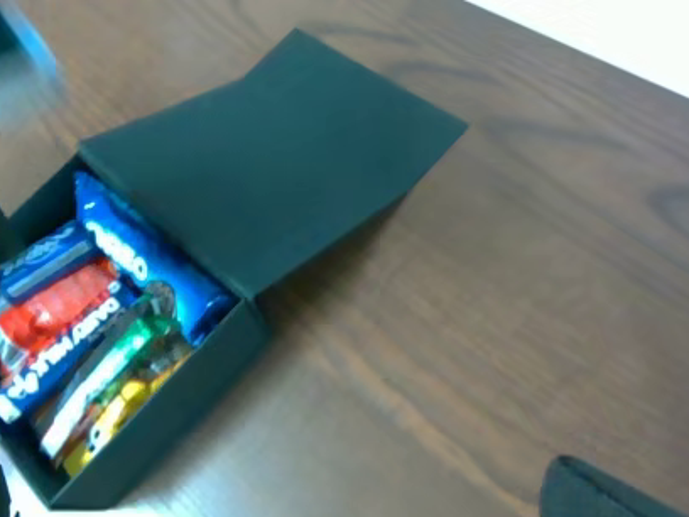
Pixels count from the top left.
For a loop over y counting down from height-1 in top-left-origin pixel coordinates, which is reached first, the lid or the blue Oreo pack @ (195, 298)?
the blue Oreo pack
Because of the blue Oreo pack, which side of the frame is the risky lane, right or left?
left
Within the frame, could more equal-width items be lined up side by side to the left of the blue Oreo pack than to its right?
no
